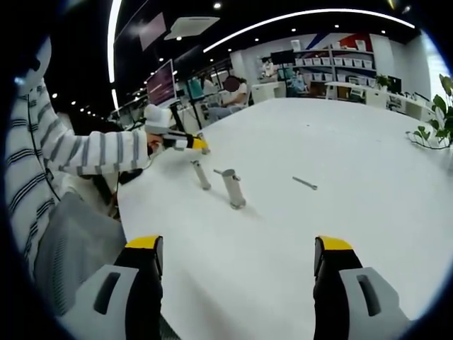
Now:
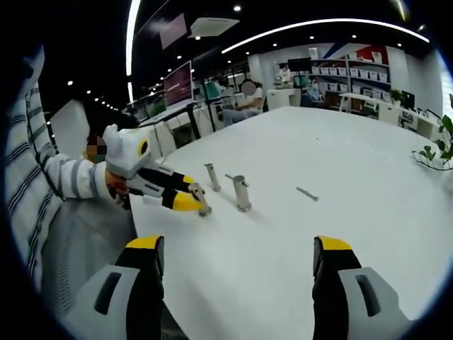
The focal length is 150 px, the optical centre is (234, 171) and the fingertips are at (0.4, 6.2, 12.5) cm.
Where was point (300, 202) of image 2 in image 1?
[297, 192]
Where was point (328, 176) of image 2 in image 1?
[323, 163]
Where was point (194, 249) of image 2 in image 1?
[189, 248]
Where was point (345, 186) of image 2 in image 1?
[343, 172]
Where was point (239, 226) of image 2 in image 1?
[234, 223]
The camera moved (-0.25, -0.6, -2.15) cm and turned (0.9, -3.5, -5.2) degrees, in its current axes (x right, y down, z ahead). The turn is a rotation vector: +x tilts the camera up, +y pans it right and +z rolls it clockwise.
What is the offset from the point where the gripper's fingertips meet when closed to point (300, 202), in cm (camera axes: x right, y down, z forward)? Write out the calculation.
In image 1: (297, 192)
Lens distortion: small
Corrected for the turn = (297, 192) rotated by (-0.9, 3.5, 5.2) degrees = (306, 201)
Disparity in x = 306 − 300 = 6 px, too small to triangulate
Depth ≈ 24.8 cm
Right of the camera ≈ 12.0 cm
Down from the camera ≈ 5.6 cm
From the fingertips = (right, down, depth) − fingertips = (12.0, 5.6, 24.8) − (0.4, 6.2, 12.5) = (11.6, -0.6, 12.3) cm
Would the fingertips close on that exact spot? no
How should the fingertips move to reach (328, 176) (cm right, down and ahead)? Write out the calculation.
In image 1: (323, 163)
Lens distortion: too large to triangulate
Depth ≈ 28.5 cm
Right of the camera ≈ 20.8 cm
Down from the camera ≈ 1.1 cm
From the fingertips = (right, down, depth) − fingertips = (20.8, 1.1, 28.5) − (0.4, 6.2, 12.5) = (20.4, -5.1, 16.0) cm
Would the fingertips close on that exact spot? no
